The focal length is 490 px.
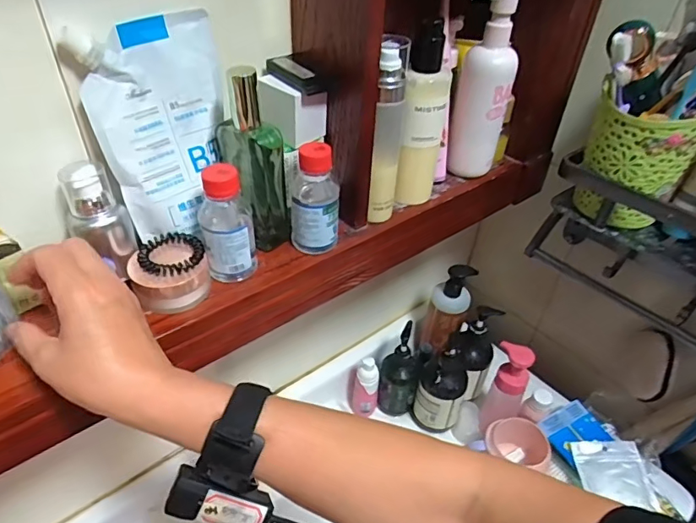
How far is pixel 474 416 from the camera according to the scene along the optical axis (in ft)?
2.664

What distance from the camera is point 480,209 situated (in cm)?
62.0

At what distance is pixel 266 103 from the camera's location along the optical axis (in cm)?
44.8

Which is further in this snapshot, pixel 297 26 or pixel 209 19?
pixel 297 26

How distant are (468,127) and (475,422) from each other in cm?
48.8

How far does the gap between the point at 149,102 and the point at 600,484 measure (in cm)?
73.2

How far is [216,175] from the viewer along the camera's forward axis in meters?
0.392

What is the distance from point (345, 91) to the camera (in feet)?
1.427

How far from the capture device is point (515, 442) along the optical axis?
0.769m

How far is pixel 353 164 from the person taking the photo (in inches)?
18.55

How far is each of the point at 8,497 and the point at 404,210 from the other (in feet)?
1.929

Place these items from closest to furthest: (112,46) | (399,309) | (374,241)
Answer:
(112,46) < (374,241) < (399,309)

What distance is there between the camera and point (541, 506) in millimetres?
268

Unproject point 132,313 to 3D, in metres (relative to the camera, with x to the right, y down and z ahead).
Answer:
(-0.149, 0.036, 0.334)

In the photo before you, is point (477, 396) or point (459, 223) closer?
point (459, 223)

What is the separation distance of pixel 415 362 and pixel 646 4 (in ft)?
1.800

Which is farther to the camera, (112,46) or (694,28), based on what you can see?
(694,28)

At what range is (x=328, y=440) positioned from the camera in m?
0.306

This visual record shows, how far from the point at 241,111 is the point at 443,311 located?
500 millimetres

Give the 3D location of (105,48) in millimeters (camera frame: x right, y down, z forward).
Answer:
(-176, -154, 359)

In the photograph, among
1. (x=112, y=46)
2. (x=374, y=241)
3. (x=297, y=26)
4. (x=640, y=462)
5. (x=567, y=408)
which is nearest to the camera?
(x=112, y=46)

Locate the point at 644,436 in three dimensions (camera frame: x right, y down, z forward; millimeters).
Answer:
(449, 265, 751)

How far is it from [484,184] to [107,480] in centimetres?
61.5
